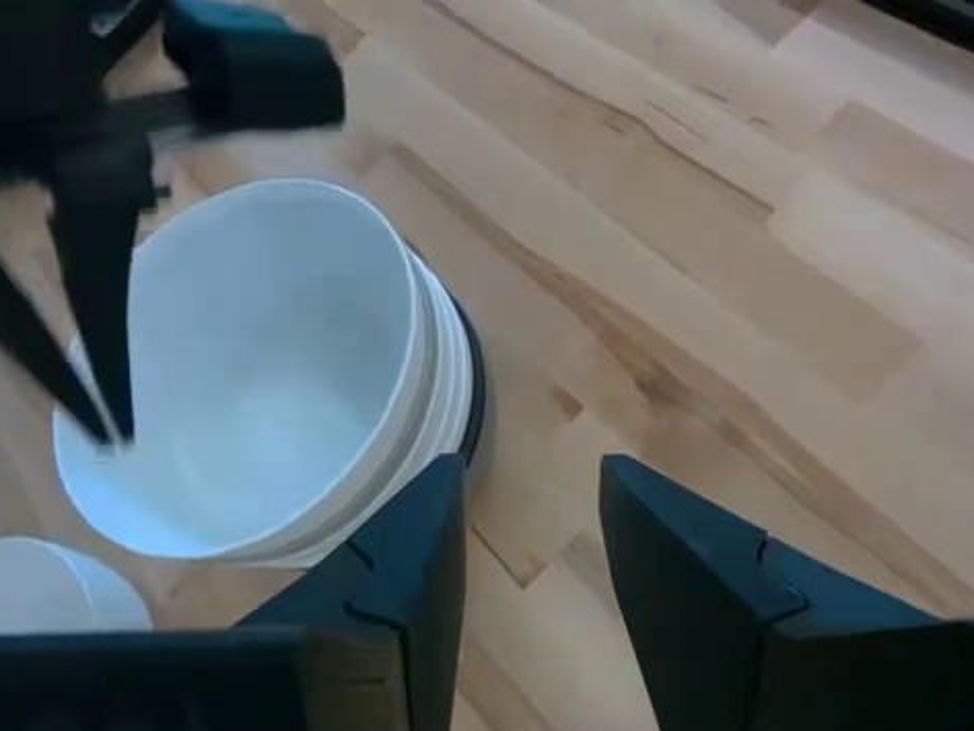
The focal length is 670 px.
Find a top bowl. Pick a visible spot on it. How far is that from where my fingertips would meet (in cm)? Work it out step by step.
Where the fingertips would meet: at (551, 481), depth: about 10.9 cm
Top bowl: at (241, 392), depth: about 32.8 cm
Forward = object depth - fingertip depth = 32.8 - 10.9 = 21.9 cm
Right of the fingertips: about -13.0 cm
Down from the fingertips: about -0.6 cm
Straight-line distance = sqrt(forward^2 + right^2 + down^2) = sqrt(21.9^2 + (-13.0)^2 + (-0.6)^2) = 25.5 cm
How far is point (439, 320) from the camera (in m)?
0.27
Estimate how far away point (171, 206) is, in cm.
50.8
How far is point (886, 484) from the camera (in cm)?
30.1
